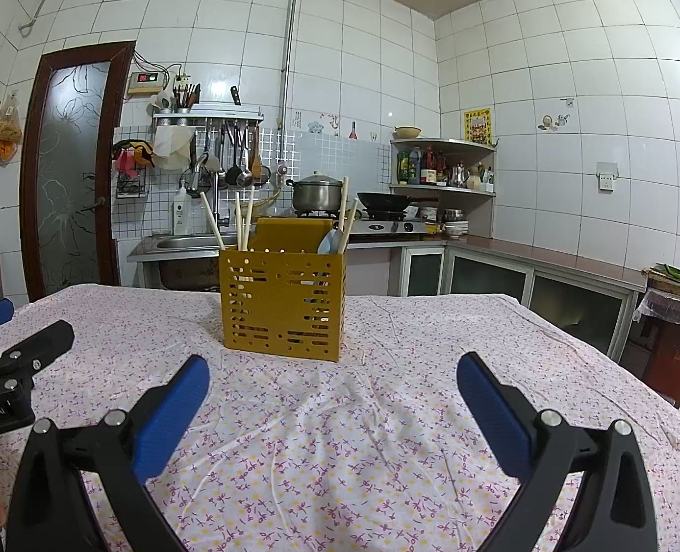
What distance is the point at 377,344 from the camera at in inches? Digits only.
15.4
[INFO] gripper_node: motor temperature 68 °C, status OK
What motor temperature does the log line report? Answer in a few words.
68 °C
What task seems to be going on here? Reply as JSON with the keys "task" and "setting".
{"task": "handling utensils in a holder on a table", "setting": "kitchen"}
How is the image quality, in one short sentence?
The scene is evenly lit and reasonably clear, with wide-angle distortion bending the straight lines.
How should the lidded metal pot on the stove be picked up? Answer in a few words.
By its side handles, keeping it level
